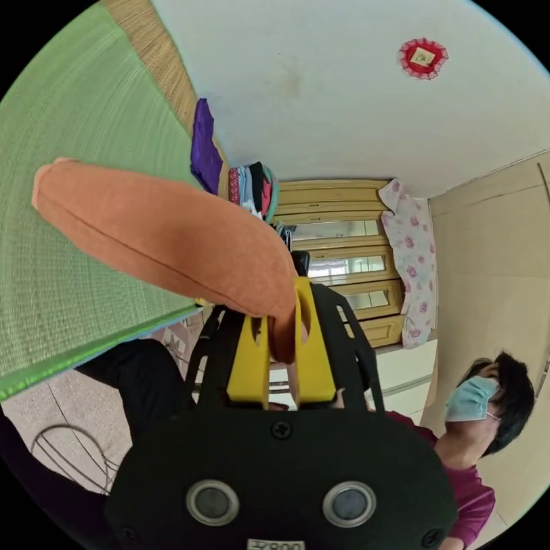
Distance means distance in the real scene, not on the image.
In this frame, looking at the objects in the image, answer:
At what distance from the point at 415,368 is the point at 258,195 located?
3.484 meters

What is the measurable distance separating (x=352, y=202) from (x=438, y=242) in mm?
2286

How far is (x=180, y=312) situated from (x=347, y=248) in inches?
95.73

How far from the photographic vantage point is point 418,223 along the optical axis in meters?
2.342

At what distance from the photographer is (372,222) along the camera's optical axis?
2.542 m

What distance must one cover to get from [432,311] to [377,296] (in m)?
0.970

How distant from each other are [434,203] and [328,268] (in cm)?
286.5

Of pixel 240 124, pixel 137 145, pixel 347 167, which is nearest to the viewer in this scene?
pixel 137 145

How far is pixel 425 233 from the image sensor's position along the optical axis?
235.3 centimetres

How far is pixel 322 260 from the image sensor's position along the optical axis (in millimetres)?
2752

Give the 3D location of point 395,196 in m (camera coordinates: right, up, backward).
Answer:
(1.771, 1.191, -2.364)

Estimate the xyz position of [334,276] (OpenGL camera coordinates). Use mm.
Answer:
(880, -18, -2734)

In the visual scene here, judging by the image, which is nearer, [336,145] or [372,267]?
[336,145]

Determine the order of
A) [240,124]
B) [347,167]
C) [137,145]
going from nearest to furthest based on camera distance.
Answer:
[137,145]
[240,124]
[347,167]

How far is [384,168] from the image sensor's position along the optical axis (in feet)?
7.162

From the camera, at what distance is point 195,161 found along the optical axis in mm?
1005

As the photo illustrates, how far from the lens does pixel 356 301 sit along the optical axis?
8.748ft

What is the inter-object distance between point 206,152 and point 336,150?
4.893ft

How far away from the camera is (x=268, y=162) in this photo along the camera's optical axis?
6.947 ft

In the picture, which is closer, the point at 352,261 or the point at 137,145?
the point at 137,145

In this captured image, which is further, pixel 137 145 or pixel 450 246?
pixel 450 246

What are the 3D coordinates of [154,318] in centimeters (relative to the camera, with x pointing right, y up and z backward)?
(-47.3, -16.0, -64.2)

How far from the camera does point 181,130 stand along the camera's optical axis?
2.690 feet
